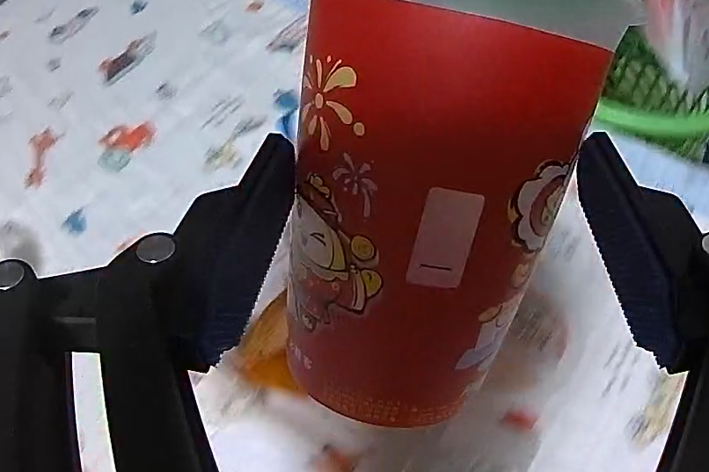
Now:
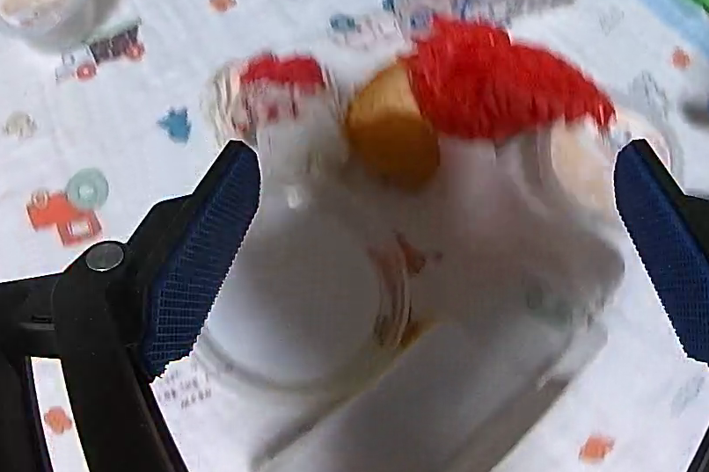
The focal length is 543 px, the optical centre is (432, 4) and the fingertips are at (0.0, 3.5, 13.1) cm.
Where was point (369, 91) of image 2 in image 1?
[258, 330]
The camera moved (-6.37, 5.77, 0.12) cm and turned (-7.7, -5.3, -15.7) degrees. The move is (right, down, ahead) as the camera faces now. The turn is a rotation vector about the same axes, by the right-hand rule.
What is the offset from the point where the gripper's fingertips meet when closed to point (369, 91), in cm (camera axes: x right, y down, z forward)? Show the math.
Same point in image 1: (258, 330)
Lens distortion: too large to triangulate
Depth: about 22.1 cm
Right of the camera = (x - centre x) * depth / focal length = (369 - 432) * 22.1 / 543 = -2.6 cm
Down from the camera = (y - centre y) * depth / focal length = (91 - 4) * 22.1 / 543 = 3.5 cm
Offset = (right, down, depth) - fingertips = (-2.6, 3.5, 22.1) - (0.0, 3.5, 13.1) = (-2.6, 0.0, 9.0) cm
If I closed now, would that point be between the fingertips? no
